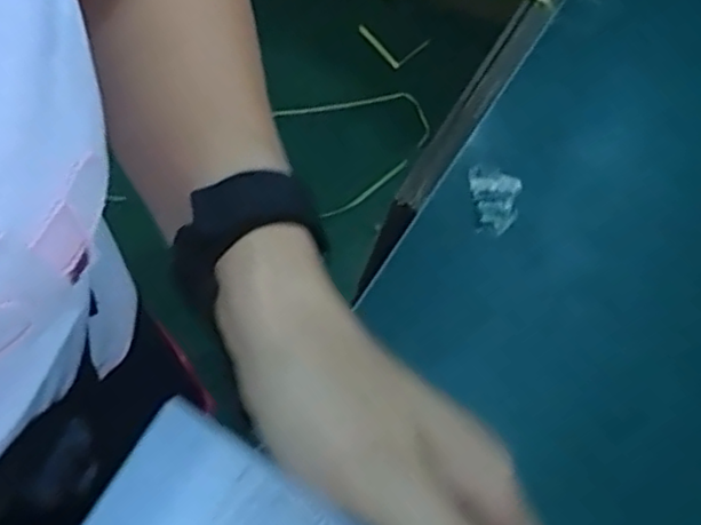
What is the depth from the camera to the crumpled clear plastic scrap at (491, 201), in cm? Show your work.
Opposite edges: (495, 168), (495, 236)
Actual size across the view ≈ 6.0 cm
Size in the image = 236 - 168 = 68 px
Focal length ≈ 770 px
Distance from the camera = focal length × actual size / size in the image = 770 × 6.0 / 68 = 67.9 cm
